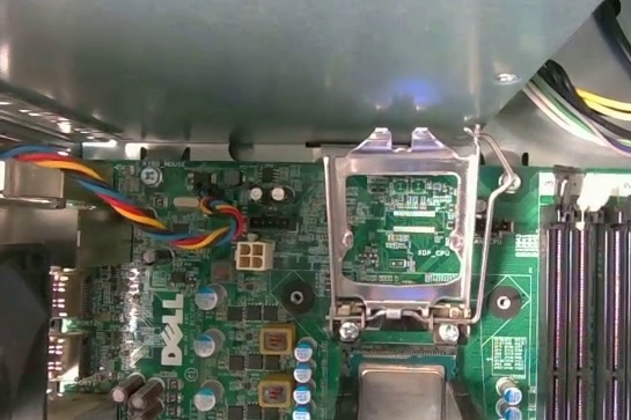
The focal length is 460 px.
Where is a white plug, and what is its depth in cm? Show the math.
Pixel: (252, 255)
Edge pixels: (235, 256), (272, 256)
Span in the image = 272 − 235 = 37 px
Physical span ≈ 1.3 cm
Depth = focal length × physical span / span in the image = 460 × 1.3 / 37 = 16.2 cm
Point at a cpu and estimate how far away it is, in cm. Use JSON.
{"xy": [402, 409], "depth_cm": 15.9}
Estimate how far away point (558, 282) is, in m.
0.16
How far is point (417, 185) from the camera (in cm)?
16.8
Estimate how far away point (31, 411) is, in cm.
11.8
